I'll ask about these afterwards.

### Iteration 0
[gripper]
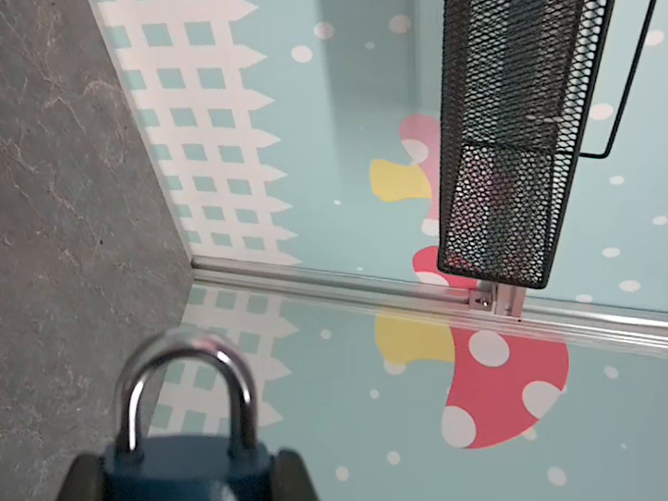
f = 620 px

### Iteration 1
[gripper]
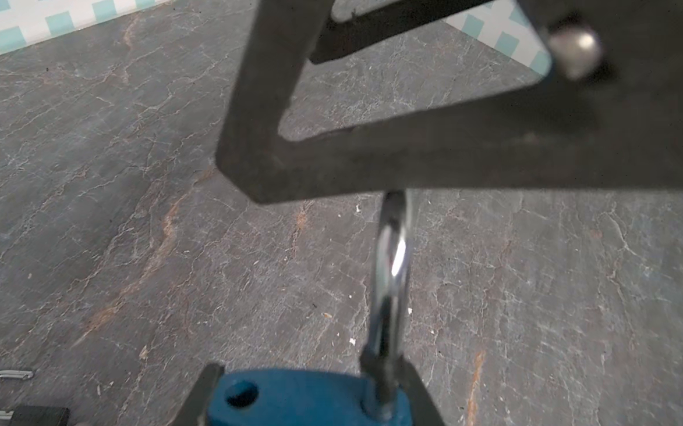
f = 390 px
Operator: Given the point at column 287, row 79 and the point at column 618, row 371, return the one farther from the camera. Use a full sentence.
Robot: Seen from the camera, of the point at column 287, row 79 and the point at column 618, row 371 the further one is the point at column 618, row 371.
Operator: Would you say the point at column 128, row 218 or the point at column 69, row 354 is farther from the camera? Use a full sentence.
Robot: Of the point at column 128, row 218 and the point at column 69, row 354, the one sitting further away is the point at column 128, row 218.
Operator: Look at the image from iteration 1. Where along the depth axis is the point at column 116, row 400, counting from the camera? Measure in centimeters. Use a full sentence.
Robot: The camera is separated from the point at column 116, row 400 by 24.5 centimetres.
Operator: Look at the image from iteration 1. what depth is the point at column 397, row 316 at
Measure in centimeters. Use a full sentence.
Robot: The camera is separated from the point at column 397, row 316 by 7.2 centimetres.
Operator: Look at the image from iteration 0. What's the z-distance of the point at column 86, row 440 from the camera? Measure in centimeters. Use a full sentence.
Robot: In camera coordinates, the point at column 86, row 440 has a depth of 64.6 centimetres.
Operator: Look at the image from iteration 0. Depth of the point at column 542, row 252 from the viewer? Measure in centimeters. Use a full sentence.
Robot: The camera is separated from the point at column 542, row 252 by 58.8 centimetres.
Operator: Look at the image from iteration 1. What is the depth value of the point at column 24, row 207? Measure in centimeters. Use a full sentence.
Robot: The camera is separated from the point at column 24, row 207 by 29.8 centimetres.
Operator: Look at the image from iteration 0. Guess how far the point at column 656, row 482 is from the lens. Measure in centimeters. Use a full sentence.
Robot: The camera sees the point at column 656, row 482 at a depth of 82.7 centimetres.
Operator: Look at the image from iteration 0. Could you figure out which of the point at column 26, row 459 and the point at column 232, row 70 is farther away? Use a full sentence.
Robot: Of the point at column 26, row 459 and the point at column 232, row 70, the one with the larger depth is the point at column 232, row 70.
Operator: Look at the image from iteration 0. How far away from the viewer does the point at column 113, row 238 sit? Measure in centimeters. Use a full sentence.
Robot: Measured from the camera, the point at column 113, row 238 is 65.9 centimetres away.
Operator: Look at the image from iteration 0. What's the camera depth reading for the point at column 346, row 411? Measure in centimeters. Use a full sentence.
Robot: The picture puts the point at column 346, row 411 at a depth of 87.5 centimetres.
